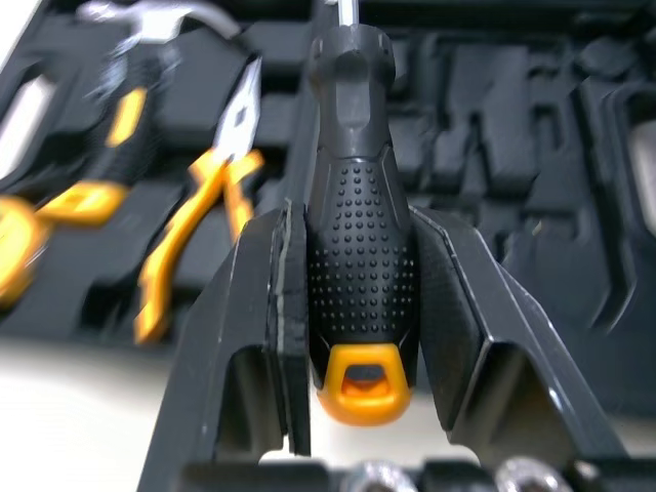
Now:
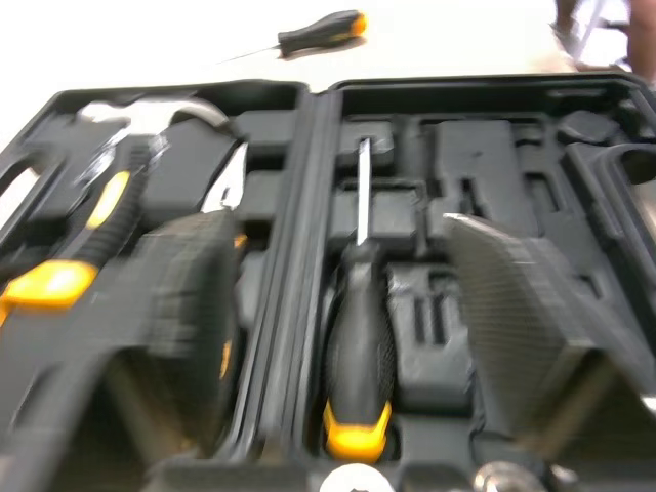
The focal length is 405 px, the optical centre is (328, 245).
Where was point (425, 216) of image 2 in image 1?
[432, 150]
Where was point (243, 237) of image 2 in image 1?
[261, 161]
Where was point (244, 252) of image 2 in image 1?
[262, 178]
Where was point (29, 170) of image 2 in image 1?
[41, 77]
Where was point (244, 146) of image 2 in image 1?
[257, 63]
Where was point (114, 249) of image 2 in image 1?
[138, 170]
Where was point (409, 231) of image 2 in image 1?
[415, 164]
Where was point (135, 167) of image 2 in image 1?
[150, 83]
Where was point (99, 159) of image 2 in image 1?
[112, 70]
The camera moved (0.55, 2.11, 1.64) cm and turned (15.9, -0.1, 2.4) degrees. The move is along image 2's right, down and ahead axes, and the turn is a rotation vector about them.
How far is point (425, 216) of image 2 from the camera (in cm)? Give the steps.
Match in image 1: (432, 150)
Lens distortion: small
Corrected for the turn = (432, 150) rotated by (-15.9, 0.1, -2.4) degrees = (428, 260)
Shift in y = 260 - 216 = 44 px
Pixels from centre = 260 - 245 = 15 px
Depth = (focal length * move down - pixels from centre * move ahead) / shift = (405 * 2.11 - 15 * 1.64) / 44 = (854.55 - 24.6) / 44 = 829.95 / 44 = 18.9 cm
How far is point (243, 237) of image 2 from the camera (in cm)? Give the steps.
Match in image 1: (261, 161)
Lens distortion: small
Corrected for the turn = (261, 161) rotated by (-15.9, 0.1, -2.4) degrees = (262, 277)
Shift in y = 277 - 237 = 40 px
Pixels from centre = 277 - 245 = 32 px
Depth = (focal length * move down - pixels from centre * move ahead) / shift = (405 * 2.11 - 32 * 1.64) / 40 = (854.55 - 52.48) / 40 = 802.07 / 40 = 20.1 cm
